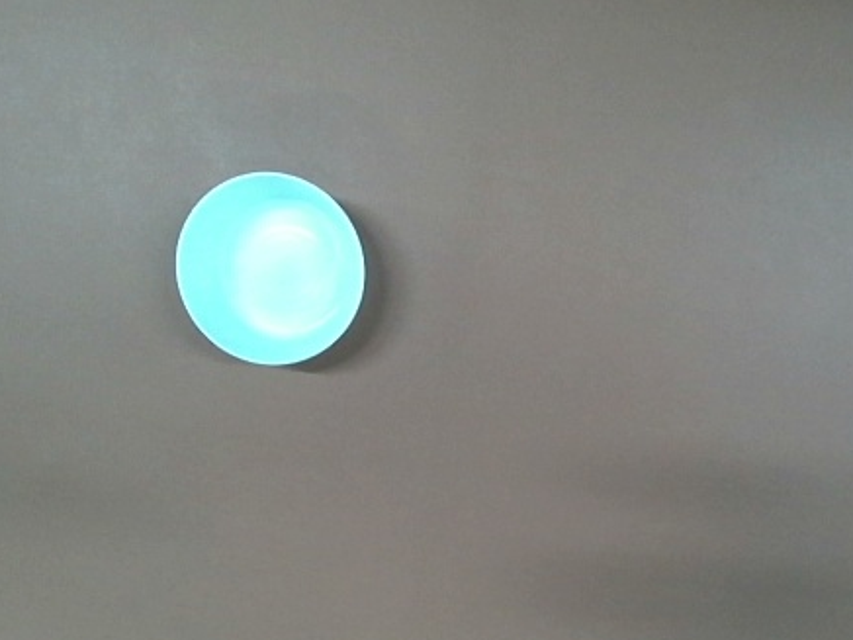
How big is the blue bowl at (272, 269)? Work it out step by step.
Real span ≈ 12.2 cm
Opposite edges: (270, 173), (270, 365)
Apparent span = 365 − 173 = 192 px
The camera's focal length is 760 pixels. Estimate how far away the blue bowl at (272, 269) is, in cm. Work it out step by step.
Distance = focal length × real span ÷ apparent span = 760 × 12.2 ÷ 192 = 48.3 cm
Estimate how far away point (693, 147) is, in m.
0.499
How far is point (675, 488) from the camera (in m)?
0.544
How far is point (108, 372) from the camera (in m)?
0.534
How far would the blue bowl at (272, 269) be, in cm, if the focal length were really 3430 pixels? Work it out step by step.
Distance = focal length × real span ÷ apparent span = 3430 × 12.2 ÷ 192 = 217.9 cm
